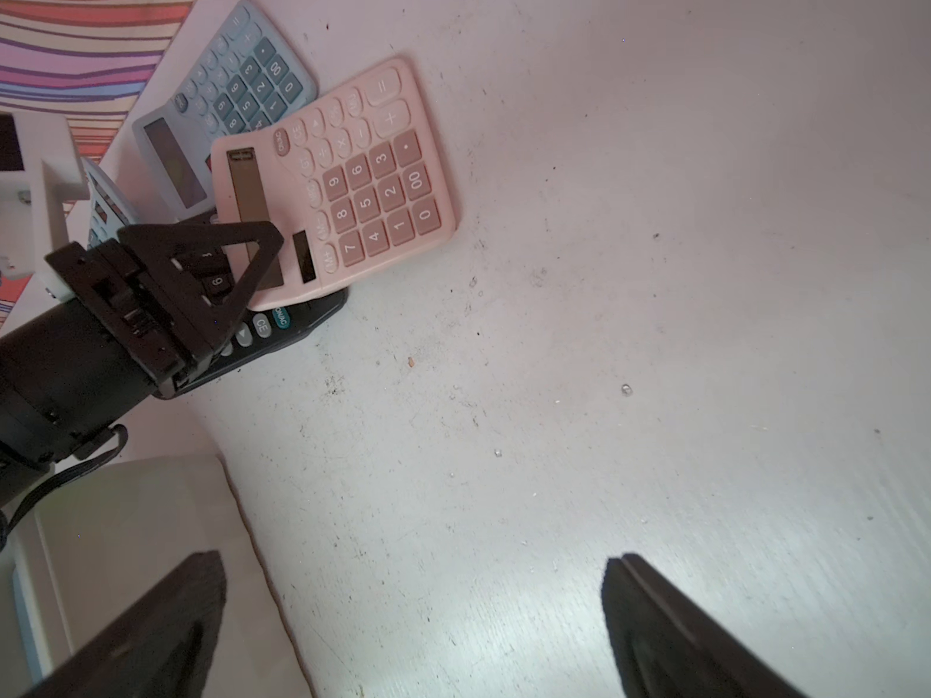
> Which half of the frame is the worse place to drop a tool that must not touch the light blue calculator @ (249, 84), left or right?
Left.
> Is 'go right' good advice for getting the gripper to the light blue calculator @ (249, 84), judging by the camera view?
No.
